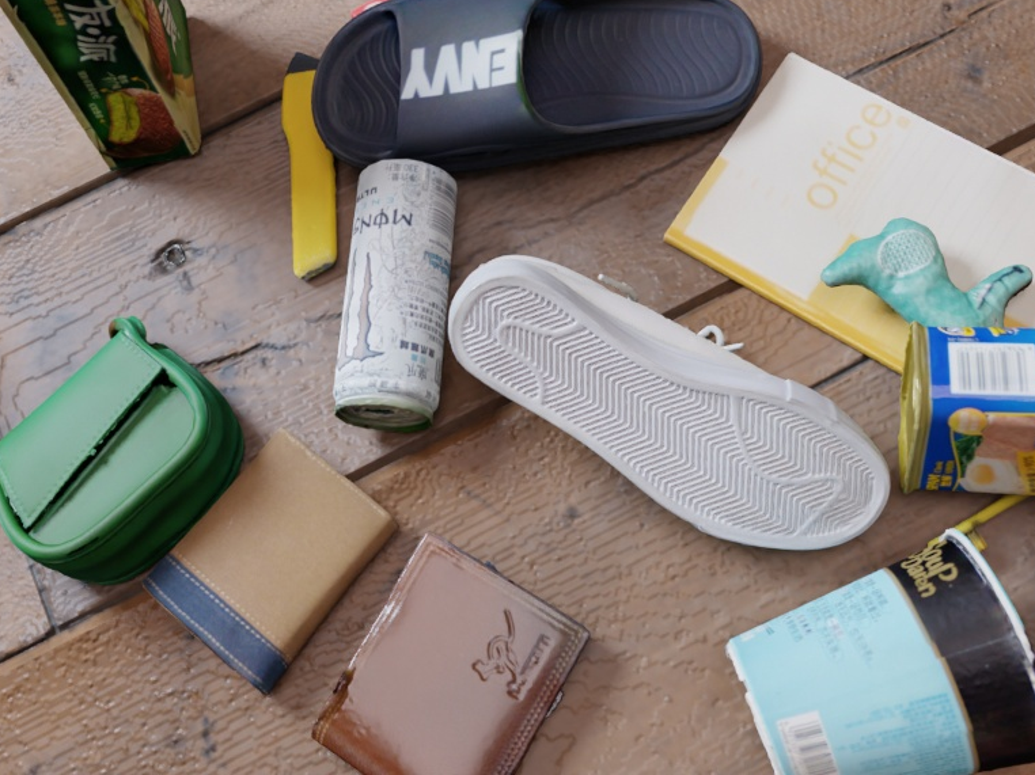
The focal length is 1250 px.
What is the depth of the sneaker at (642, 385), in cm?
65.6
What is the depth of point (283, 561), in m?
0.65
